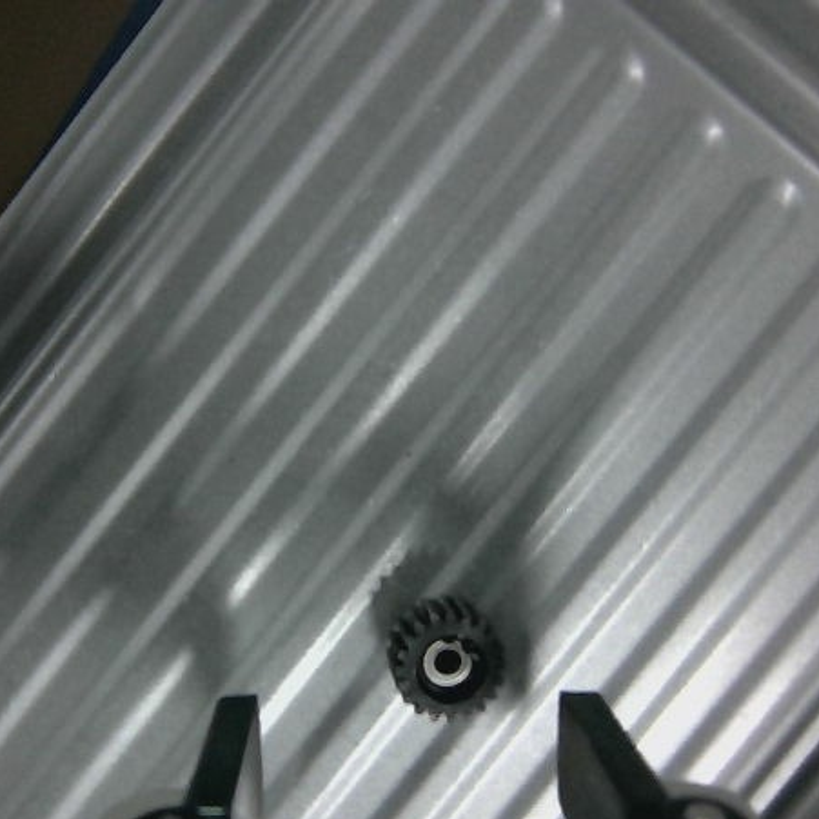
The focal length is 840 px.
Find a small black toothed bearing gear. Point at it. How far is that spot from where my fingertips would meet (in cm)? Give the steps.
Where the fingertips would meet: at (407, 740), depth ≈ 16.0 cm
Small black toothed bearing gear: at (444, 652), depth ≈ 16.0 cm
Ahead = object depth − fingertip depth = 16.0 − 16.0 = 0.0 cm
Right of the fingertips ≈ 0.7 cm
Down from the fingertips ≈ -1.7 cm
Distance = √(ahead² + right² + down²) = √(0.0² + 0.7² + (-1.7)²) = 1.8 cm
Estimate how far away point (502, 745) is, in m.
0.17
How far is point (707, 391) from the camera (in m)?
0.17
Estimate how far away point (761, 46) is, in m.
0.16
